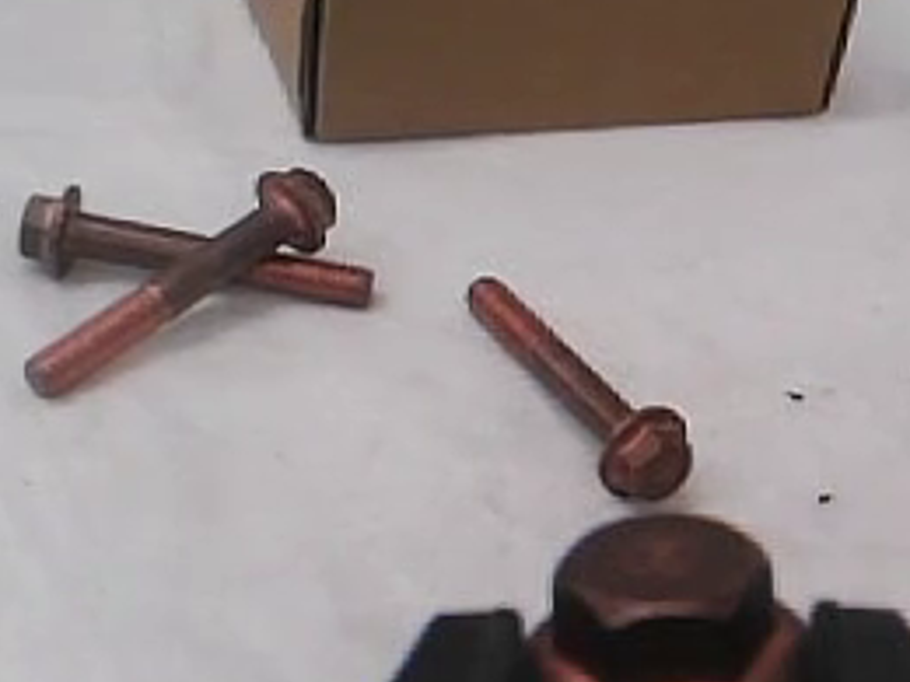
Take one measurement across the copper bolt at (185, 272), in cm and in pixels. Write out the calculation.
True size ≈ 7.0 cm
Edges: (26, 363), (327, 192)
Apparent size = √((327 - 26)² + (363 - 192)²) = 346 px
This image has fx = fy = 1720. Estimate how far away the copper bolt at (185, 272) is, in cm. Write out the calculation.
Distance from the camera = focal length · true size / apparent size = 1720 · 7.0 / 346 = 34.8 cm
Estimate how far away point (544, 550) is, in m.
0.321
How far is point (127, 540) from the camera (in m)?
0.307
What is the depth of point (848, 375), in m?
0.380
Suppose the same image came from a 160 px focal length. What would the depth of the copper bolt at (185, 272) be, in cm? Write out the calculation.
Distance from the camera = focal length · true size / apparent size = 160 · 7.0 / 346 = 3.2 cm
